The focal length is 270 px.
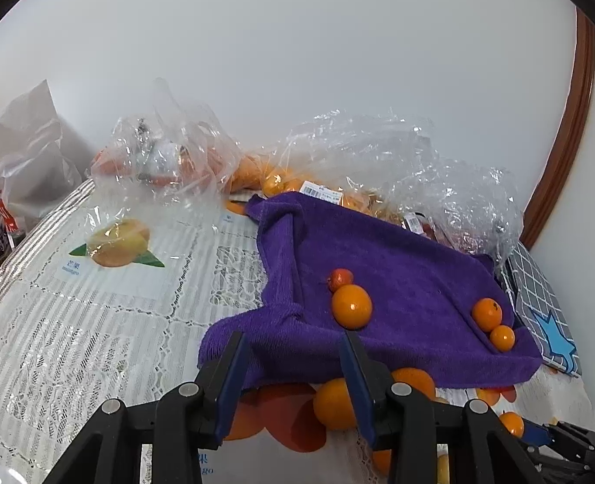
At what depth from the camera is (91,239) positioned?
7.10 inches

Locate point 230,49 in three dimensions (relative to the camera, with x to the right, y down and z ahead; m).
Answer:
(-0.104, -0.314, 0.343)

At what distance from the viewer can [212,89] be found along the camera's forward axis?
373mm

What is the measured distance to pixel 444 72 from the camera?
15.27 inches

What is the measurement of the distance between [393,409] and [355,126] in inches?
15.85

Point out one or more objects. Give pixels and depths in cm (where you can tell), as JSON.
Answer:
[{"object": "orange", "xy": [336, 404], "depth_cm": 12.5}, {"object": "white bag", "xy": [24, 159]}]

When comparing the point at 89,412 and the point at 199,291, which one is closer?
the point at 89,412

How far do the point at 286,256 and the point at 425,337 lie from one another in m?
0.154

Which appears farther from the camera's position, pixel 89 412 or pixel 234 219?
pixel 234 219

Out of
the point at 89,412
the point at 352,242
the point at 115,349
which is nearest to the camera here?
the point at 89,412

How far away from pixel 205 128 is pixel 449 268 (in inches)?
14.78

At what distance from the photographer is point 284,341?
5.50 inches

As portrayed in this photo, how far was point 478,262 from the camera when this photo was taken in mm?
365

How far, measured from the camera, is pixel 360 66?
0.381 metres

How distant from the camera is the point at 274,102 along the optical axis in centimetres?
39.8

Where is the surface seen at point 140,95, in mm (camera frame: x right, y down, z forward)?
(-264, -261, 353)

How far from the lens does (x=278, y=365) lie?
0.470 feet

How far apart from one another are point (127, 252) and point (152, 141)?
0.139 m
